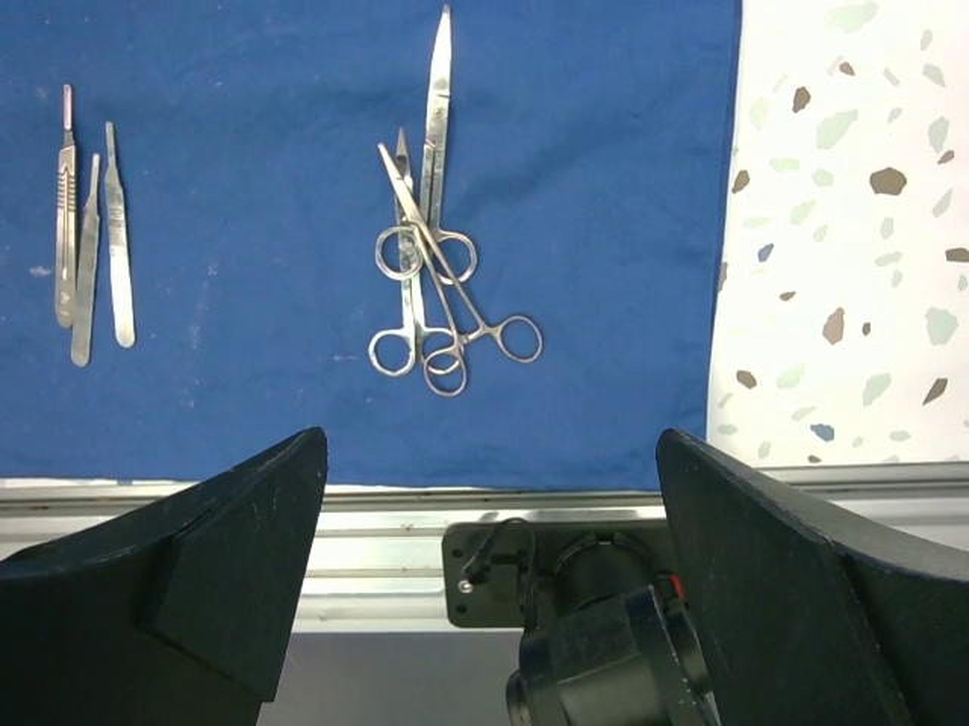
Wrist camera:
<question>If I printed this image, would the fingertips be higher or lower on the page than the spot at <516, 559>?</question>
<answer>Higher.</answer>
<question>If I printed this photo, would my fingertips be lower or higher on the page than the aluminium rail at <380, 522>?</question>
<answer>Higher.</answer>
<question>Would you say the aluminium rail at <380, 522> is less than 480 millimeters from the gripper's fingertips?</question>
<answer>Yes.</answer>
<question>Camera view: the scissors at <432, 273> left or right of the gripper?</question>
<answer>Left.</answer>
